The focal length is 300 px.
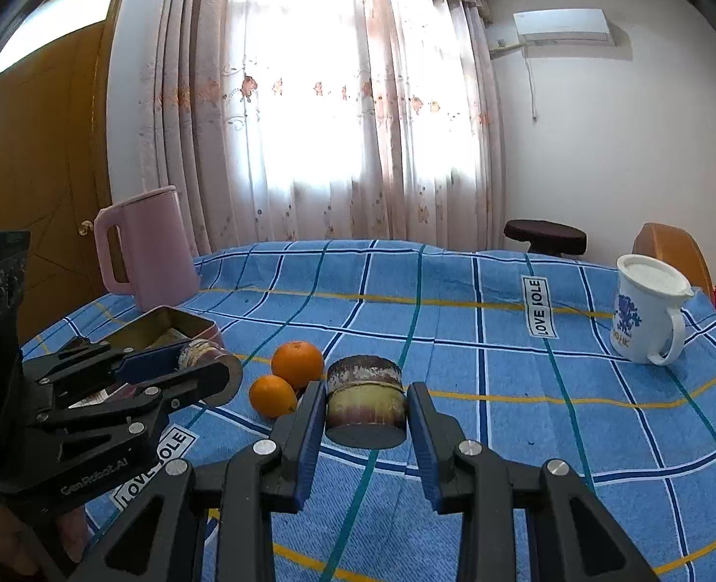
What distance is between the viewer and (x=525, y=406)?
19.5cm

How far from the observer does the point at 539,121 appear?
1.778 m

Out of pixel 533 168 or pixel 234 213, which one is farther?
pixel 533 168

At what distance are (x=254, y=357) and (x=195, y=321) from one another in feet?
0.283

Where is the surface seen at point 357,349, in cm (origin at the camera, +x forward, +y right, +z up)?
(29.9, -0.1, -5.9)

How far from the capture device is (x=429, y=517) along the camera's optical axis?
5.07 inches

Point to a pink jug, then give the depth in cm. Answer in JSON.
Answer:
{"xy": [150, 249], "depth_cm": 43.0}

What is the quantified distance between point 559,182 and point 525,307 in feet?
7.302

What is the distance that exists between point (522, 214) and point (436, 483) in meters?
2.580

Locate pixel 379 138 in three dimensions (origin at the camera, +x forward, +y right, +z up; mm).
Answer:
(1335, 101, 752)

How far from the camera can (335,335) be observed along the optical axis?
0.331 meters

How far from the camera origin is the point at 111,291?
40.3cm

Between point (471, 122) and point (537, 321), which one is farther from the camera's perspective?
point (471, 122)

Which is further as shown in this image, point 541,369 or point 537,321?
point 537,321

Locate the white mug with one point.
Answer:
[648,309]

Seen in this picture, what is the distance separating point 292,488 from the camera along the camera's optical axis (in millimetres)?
64

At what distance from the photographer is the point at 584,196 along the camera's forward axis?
1.715 m

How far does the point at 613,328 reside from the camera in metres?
0.247

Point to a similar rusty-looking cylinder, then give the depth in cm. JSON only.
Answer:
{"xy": [365, 399], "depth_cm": 10.4}

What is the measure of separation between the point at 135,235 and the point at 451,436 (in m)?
0.552

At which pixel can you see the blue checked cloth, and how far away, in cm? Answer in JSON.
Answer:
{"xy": [507, 358], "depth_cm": 25.8}
